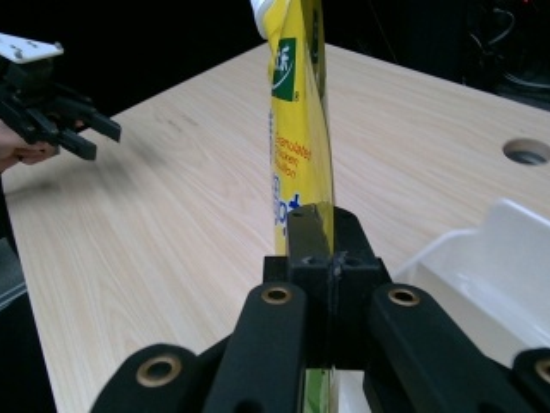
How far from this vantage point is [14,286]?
1.301 m

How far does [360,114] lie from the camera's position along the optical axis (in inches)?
20.57

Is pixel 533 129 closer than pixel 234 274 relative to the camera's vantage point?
No

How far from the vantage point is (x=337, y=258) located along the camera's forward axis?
0.265 feet

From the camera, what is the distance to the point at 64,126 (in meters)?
0.495

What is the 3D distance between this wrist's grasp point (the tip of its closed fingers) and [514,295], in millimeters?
247

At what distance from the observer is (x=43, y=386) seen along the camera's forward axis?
0.435m

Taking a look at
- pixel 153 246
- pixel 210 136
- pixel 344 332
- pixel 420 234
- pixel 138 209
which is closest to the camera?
pixel 344 332

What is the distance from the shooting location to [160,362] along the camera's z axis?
58mm

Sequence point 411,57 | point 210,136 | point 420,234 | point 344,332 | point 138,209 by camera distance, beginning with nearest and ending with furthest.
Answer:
point 344,332, point 420,234, point 138,209, point 210,136, point 411,57

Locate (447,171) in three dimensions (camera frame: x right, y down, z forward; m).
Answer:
(0.192, -0.039, 0.411)

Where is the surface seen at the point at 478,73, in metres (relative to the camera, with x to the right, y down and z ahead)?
(0.867, -0.567, 1.565)

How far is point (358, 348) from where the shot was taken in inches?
3.12

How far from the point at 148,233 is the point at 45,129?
16.3 cm

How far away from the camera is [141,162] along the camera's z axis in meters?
0.546

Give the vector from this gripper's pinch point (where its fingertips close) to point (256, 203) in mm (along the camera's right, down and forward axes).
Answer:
(-31, -9, 321)

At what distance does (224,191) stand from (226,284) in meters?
0.136

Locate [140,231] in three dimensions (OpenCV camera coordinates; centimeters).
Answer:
(-15.8, 2.9, 44.1)

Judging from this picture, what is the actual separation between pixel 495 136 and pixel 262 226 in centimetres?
29.7

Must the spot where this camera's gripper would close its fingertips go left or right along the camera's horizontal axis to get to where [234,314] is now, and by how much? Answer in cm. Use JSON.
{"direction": "left", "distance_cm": 4.7}

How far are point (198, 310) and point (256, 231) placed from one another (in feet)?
0.336

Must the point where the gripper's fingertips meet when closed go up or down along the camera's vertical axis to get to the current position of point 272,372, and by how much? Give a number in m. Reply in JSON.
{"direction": "down", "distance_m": 0.017}

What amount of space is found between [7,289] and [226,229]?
4.137 feet

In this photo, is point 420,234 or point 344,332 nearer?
point 344,332

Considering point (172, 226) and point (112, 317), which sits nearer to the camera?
point (112, 317)

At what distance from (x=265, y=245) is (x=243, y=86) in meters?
0.366

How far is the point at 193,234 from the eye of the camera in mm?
420
